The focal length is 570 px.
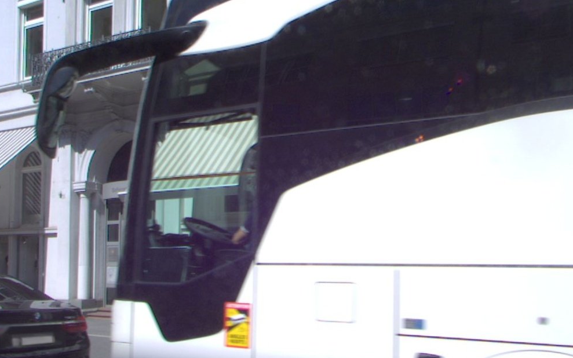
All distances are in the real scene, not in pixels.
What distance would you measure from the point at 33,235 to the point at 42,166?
1.90 meters

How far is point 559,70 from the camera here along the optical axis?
255 cm

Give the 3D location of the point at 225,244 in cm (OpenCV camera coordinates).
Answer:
(-39, 40, 356)

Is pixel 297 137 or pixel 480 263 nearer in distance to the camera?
pixel 480 263

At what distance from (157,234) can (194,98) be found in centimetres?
90

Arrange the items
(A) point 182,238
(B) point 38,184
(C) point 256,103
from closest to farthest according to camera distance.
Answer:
1. (C) point 256,103
2. (A) point 182,238
3. (B) point 38,184

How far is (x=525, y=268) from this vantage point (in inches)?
102

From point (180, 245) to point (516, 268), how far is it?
2.18 metres

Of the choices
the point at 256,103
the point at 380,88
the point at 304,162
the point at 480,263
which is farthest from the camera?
the point at 256,103

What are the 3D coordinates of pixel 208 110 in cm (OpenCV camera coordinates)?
(-46, -38, 340)

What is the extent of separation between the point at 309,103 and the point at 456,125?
845 mm

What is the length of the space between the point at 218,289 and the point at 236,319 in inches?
8.4

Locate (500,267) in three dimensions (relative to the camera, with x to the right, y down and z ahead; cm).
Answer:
(100, 40, 263)

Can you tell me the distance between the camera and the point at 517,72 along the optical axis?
9.04 feet

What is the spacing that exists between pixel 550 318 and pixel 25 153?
16578 millimetres

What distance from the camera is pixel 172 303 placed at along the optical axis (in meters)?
3.34

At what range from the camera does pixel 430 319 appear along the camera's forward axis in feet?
8.89

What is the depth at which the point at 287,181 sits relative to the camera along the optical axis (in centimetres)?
320

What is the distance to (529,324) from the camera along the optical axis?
2.53m

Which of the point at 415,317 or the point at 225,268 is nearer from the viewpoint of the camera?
the point at 415,317

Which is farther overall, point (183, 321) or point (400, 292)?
point (183, 321)

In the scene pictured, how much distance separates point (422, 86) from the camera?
2838 mm

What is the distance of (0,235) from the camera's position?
659 inches
